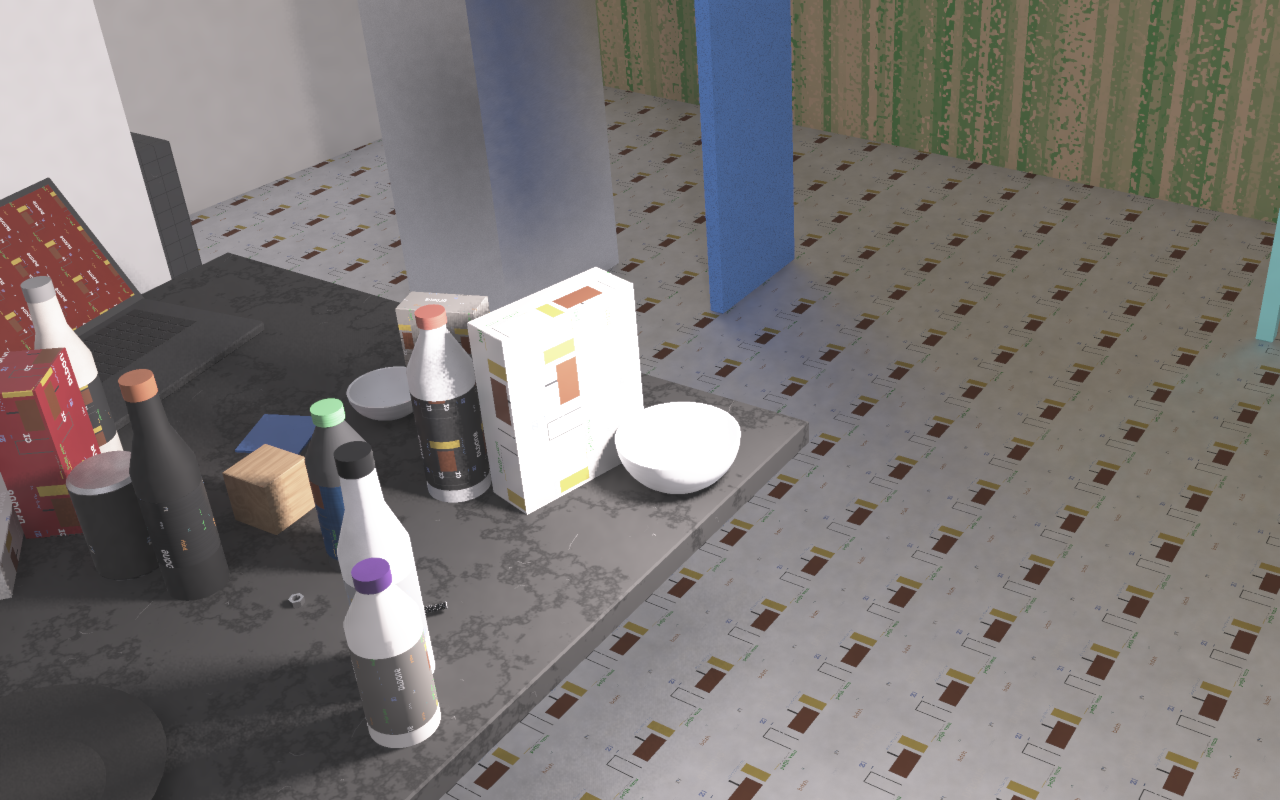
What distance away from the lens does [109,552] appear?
1295 millimetres

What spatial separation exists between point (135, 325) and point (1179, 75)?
2.706 metres

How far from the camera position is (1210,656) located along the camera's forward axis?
2.086 metres

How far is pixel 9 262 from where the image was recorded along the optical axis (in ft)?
5.681

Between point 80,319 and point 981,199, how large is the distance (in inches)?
101.03

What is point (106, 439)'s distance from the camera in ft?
4.812

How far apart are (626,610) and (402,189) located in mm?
2118

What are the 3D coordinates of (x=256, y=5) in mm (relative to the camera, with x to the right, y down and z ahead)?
(-1139, -1172, 3964)

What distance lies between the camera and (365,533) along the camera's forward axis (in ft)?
3.519

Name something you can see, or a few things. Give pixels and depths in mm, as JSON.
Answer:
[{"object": "bowl", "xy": [678, 446], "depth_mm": 1430}, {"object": "box", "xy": [42, 438], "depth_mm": 1329}]

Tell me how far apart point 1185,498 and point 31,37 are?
7.053ft

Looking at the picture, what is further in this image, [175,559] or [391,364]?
[391,364]

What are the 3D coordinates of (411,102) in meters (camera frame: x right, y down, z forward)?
(-0.516, -0.672, 3.016)

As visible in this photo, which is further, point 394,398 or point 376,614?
point 394,398

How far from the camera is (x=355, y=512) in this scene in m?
1.068

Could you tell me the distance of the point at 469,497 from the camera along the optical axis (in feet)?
4.565

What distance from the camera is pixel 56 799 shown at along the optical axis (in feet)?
3.504

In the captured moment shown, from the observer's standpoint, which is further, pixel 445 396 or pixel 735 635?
pixel 735 635
